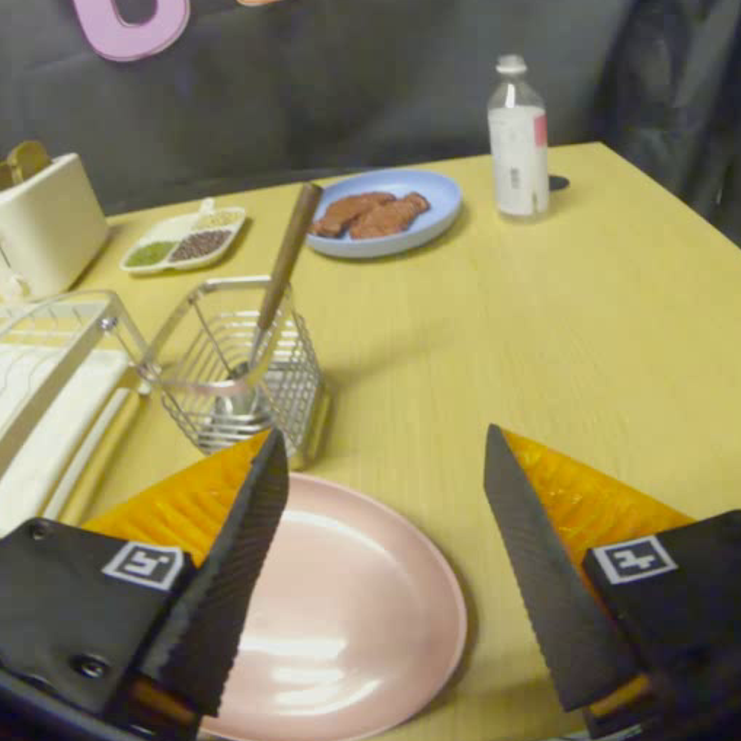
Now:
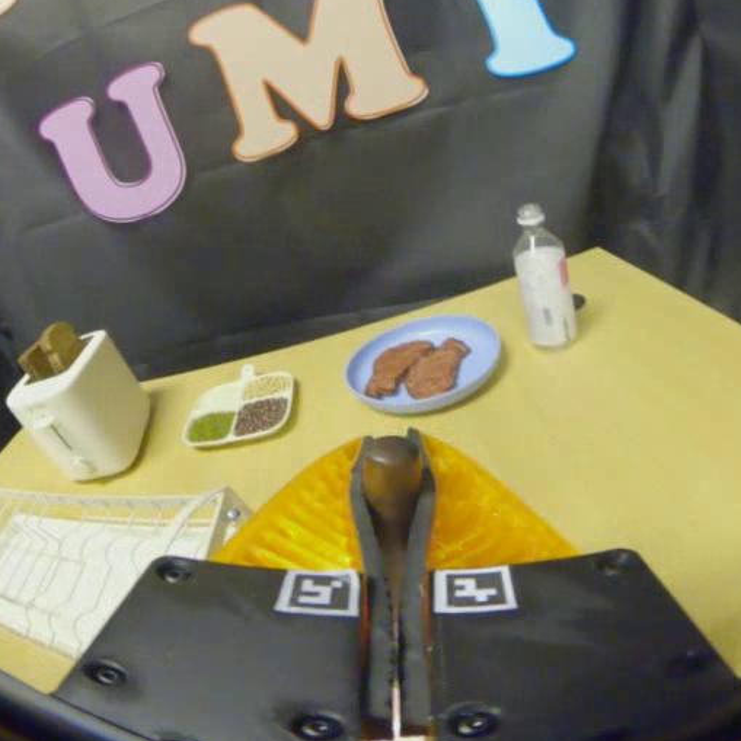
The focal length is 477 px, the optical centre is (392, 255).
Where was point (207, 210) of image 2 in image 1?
[205, 55]
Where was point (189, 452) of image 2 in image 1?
[124, 278]
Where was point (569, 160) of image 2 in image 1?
[583, 48]
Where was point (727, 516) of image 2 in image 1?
[653, 435]
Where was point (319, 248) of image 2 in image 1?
[308, 100]
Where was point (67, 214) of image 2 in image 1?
[72, 53]
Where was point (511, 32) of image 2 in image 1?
out of view
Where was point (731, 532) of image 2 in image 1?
[654, 457]
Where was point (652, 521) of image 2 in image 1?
[561, 417]
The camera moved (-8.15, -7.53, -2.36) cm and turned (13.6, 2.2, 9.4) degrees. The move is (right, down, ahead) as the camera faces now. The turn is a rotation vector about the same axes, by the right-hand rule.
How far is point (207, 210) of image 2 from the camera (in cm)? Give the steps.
In image 1: (205, 55)
Lens distortion: too large to triangulate
Depth ~ 83.0 cm
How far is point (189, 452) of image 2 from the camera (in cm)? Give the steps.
In image 1: (124, 278)
Lens distortion: too large to triangulate
Depth ~ 53.7 cm
